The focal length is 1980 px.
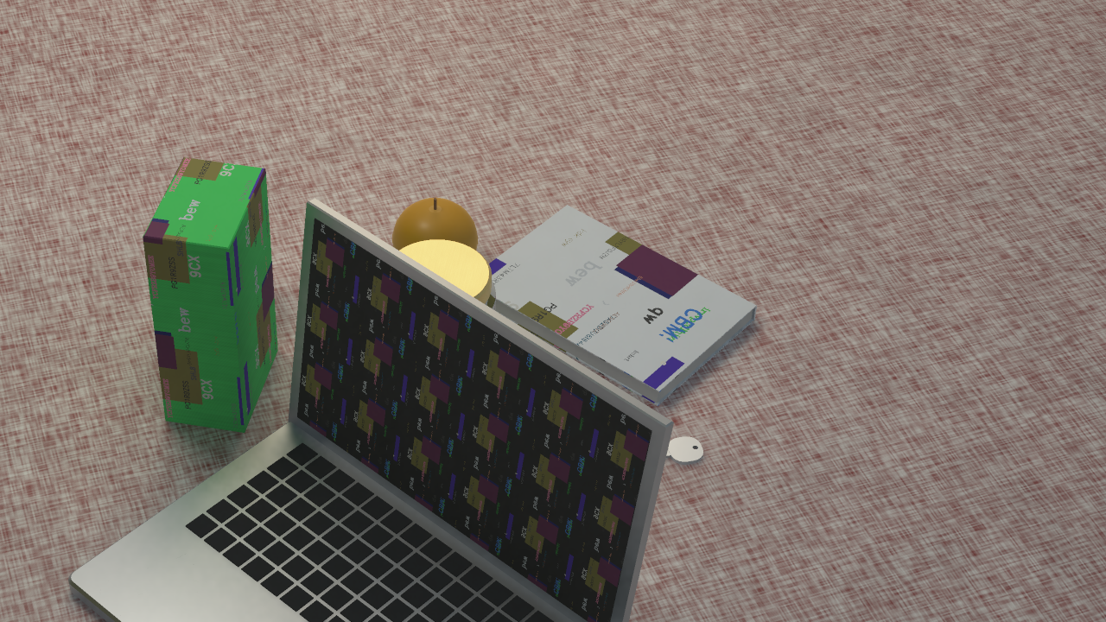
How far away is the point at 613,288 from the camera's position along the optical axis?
1.569m

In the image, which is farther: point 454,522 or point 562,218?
point 562,218

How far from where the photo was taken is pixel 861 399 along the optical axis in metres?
1.510

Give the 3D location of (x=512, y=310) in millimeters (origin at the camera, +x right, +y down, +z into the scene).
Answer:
(-32, 0, 1552)

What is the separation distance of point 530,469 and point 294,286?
1.206 feet

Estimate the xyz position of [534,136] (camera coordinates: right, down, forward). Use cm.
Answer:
(-1.6, -15.4, 174.3)

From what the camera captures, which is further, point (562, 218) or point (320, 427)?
point (562, 218)

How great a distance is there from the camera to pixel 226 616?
4.300 feet

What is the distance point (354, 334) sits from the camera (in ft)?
4.462

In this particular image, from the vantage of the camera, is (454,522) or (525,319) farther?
(525,319)

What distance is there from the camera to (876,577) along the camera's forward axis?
54.18 inches

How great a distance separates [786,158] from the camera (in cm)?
173.4

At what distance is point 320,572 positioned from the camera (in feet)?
4.400

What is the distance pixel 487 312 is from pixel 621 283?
0.325 metres

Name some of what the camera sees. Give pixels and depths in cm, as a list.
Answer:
- box (212,293): 136.6 cm
- key (685,450): 145.6 cm

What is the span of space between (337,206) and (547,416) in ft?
1.516

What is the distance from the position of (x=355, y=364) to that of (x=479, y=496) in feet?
0.424

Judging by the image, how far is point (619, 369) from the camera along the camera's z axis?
1501 mm
